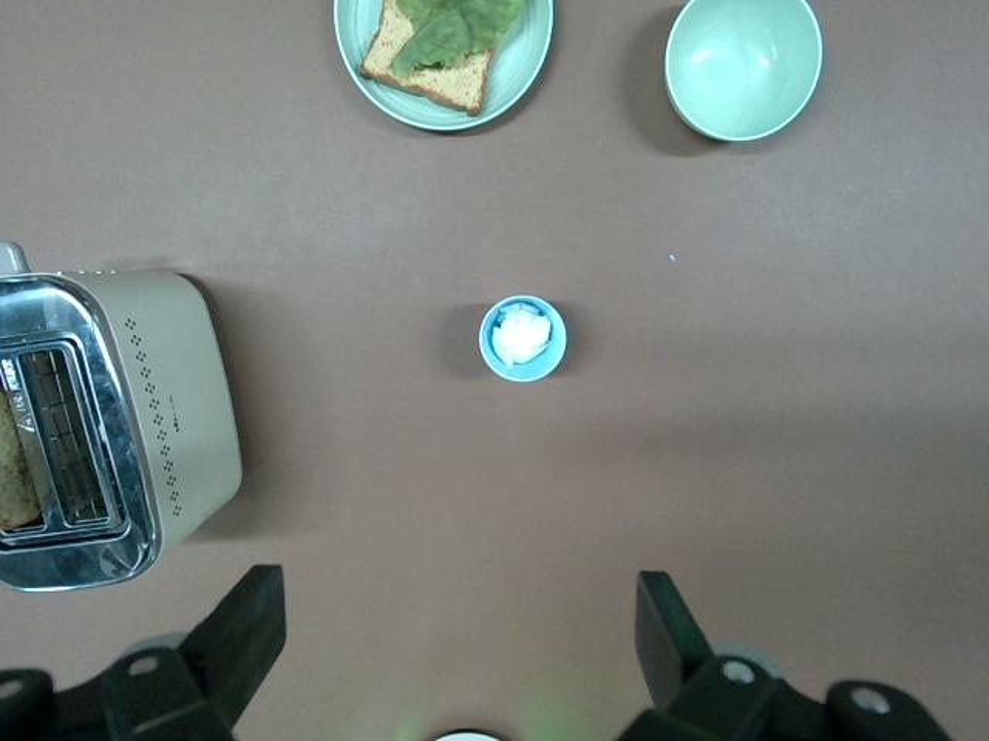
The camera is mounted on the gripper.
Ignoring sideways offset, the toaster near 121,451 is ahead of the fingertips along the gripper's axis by 0.29 m.
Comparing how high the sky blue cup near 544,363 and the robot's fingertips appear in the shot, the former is higher.
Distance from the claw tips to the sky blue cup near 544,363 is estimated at 0.41 m.
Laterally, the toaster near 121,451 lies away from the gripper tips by 0.28 m to the left.
